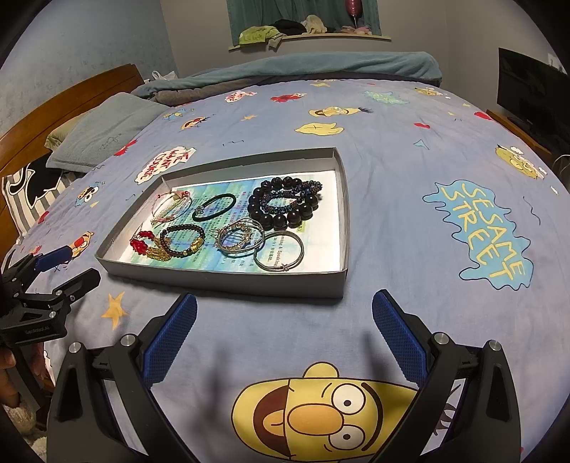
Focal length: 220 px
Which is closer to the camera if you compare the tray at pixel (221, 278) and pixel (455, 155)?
The tray at pixel (221, 278)

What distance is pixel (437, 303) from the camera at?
Roughly 5.3 in

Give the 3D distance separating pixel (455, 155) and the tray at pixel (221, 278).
Roughly 15.4 in

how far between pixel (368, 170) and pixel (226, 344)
Roughly 10.3 in

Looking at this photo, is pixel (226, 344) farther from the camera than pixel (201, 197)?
No

